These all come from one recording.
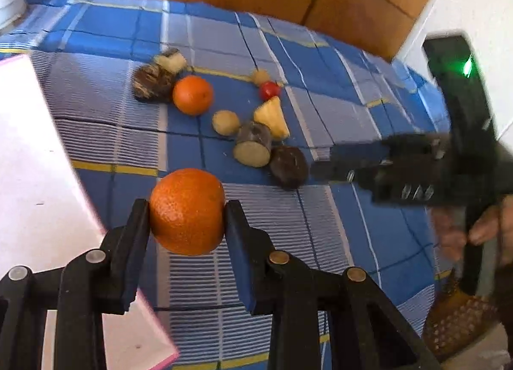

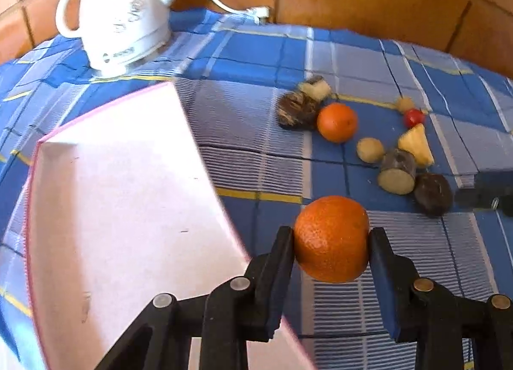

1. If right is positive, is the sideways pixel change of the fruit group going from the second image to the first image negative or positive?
negative
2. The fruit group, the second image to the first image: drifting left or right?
left
